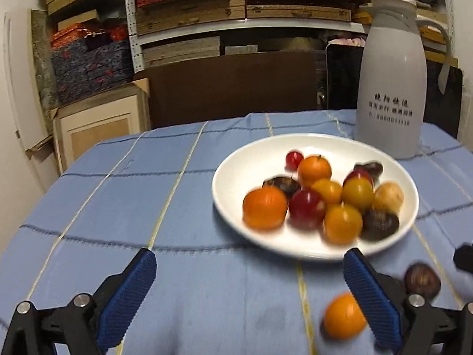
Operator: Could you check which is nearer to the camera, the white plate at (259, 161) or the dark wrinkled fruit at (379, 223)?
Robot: the dark wrinkled fruit
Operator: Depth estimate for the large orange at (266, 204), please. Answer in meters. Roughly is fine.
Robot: 0.23 m
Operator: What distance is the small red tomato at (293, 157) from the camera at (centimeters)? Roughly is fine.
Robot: 33 cm
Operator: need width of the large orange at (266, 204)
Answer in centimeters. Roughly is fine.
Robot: 4 cm
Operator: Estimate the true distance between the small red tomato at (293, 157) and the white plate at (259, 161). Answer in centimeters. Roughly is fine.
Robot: 5 cm
